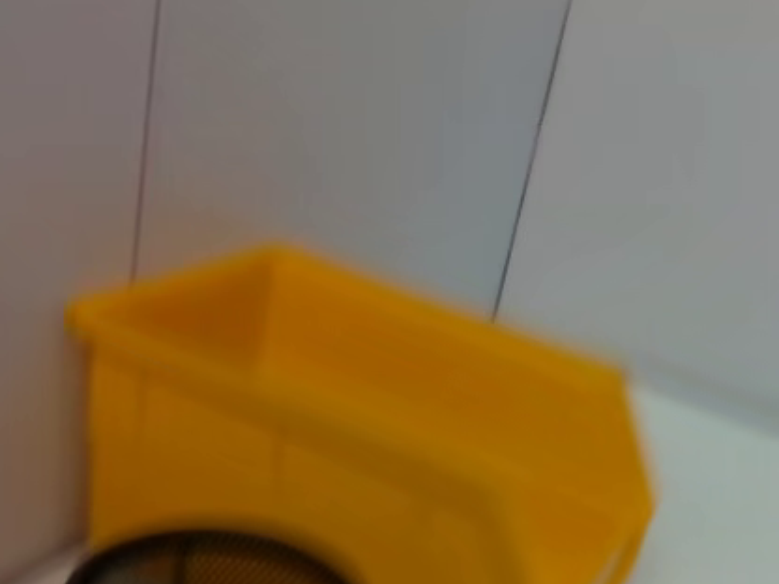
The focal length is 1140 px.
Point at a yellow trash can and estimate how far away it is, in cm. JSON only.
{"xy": [278, 394], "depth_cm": 41.2}
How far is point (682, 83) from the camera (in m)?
0.752
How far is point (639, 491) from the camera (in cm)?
51.1
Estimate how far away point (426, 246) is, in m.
0.705
